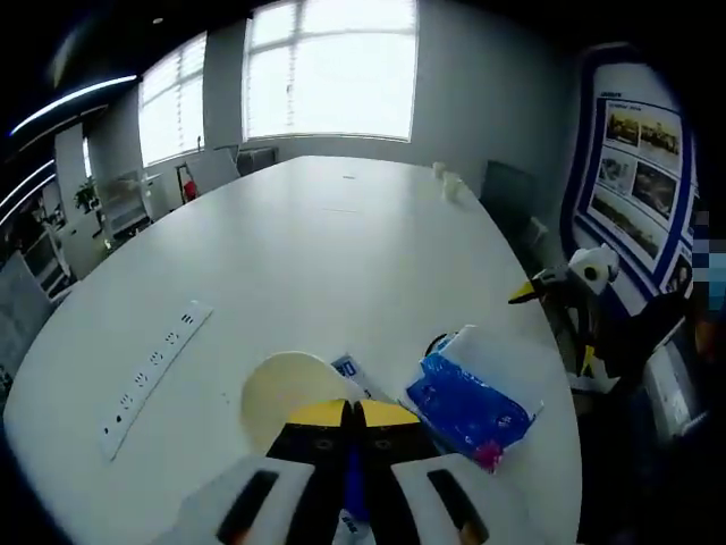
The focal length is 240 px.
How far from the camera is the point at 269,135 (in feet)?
6.635

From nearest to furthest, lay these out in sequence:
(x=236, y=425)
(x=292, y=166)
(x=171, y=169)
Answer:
(x=236, y=425)
(x=292, y=166)
(x=171, y=169)

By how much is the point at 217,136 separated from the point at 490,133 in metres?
2.890

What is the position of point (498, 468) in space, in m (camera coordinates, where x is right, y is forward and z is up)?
(0.149, 0.167, -0.190)

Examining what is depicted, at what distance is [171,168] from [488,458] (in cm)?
400.2

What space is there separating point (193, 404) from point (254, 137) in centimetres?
270.5

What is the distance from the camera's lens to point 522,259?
1.395 metres

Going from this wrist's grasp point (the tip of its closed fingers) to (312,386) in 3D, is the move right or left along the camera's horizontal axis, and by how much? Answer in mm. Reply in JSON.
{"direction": "left", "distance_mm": 20}

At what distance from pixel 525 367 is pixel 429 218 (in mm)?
496

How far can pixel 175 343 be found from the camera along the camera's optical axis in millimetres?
269

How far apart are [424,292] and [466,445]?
260 mm

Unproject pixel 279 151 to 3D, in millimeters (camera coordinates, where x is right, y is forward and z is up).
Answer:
(-808, 2098, 1410)

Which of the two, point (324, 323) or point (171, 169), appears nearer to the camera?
point (324, 323)

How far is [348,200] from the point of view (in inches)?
28.64

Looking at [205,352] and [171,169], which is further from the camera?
[171,169]

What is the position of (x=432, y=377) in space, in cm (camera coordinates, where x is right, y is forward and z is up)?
(7.1, 20.9, -8.4)

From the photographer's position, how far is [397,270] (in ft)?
1.423

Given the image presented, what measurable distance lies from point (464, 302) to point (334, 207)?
0.470 meters

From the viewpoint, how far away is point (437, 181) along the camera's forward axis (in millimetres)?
1089

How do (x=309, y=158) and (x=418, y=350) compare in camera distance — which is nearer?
(x=418, y=350)

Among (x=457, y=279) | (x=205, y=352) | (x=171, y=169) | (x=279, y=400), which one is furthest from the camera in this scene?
(x=171, y=169)

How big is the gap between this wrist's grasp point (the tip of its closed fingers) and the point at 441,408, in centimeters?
12.5

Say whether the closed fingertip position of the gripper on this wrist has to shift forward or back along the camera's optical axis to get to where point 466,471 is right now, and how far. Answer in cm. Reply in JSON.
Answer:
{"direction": "back", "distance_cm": 7.6}

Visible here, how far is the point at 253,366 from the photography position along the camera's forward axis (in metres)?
0.263

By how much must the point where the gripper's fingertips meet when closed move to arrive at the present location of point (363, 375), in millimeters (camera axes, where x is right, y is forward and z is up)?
(8, 114, -40)

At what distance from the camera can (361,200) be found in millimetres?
733

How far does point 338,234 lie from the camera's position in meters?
0.535
